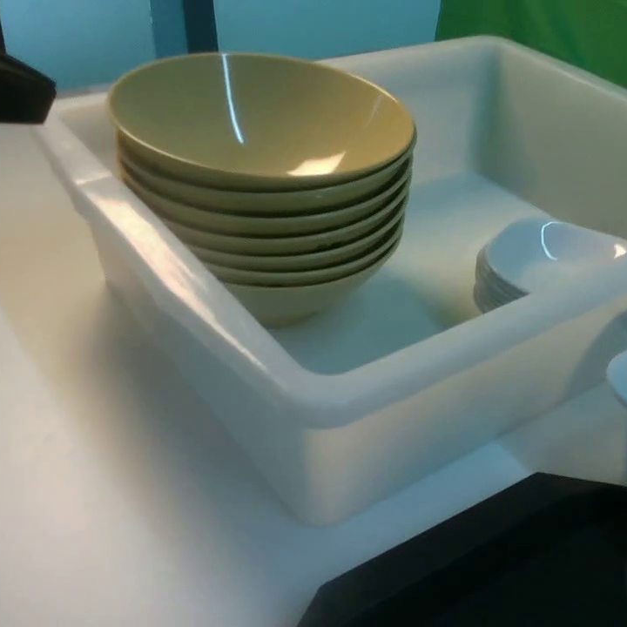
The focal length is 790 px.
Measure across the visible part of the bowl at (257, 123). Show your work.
True size ≈ 22.7 cm
Edges: (110, 115), (413, 129)
Size in pixels = √((413 − 110)² + (129 − 115)²) = 303 px
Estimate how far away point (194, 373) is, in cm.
57.9
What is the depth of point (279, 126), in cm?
67.9
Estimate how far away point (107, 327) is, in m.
0.650
